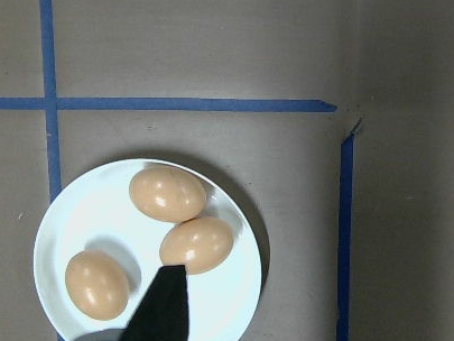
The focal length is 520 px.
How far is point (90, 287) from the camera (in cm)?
39.4
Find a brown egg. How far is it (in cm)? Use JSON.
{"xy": [168, 194], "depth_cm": 38.7}
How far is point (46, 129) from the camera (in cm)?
42.1
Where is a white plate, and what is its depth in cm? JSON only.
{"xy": [93, 214], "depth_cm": 42.2}
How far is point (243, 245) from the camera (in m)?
0.416
